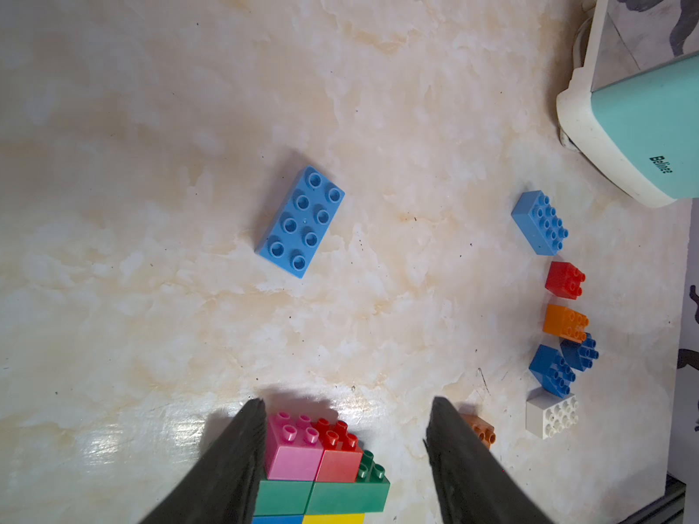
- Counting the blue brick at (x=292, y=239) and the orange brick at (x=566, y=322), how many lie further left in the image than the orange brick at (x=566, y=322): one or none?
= one
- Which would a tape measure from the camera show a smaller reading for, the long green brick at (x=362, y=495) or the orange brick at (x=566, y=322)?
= the long green brick
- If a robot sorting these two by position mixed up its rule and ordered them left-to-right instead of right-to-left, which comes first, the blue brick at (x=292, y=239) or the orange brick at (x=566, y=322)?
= the blue brick
